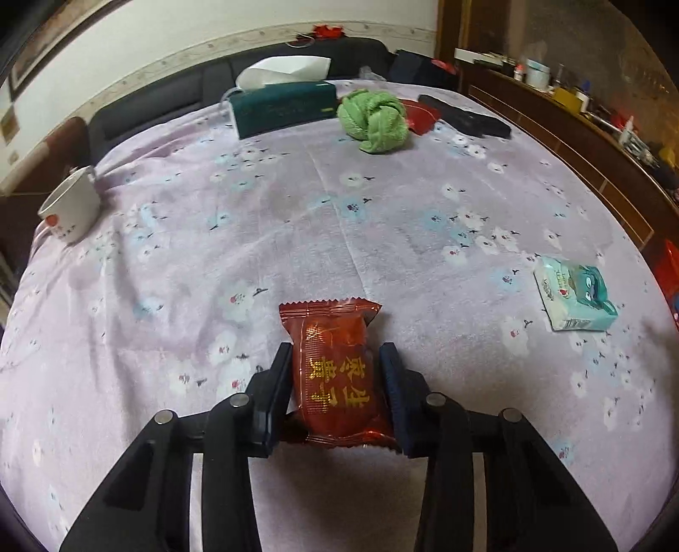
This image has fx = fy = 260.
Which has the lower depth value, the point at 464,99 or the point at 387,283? The point at 387,283.
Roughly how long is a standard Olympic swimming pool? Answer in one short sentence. A standard Olympic swimming pool is 50 metres long.
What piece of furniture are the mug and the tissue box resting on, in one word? Table
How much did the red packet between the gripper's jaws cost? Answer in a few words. Can't tell from the photo
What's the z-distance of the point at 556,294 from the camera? Around 5.8 in.
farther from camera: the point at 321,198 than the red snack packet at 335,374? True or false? True.
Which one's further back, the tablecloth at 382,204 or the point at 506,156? The point at 506,156.
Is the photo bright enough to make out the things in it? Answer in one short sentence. Yes, the photo is bright enough to make out the things in it.
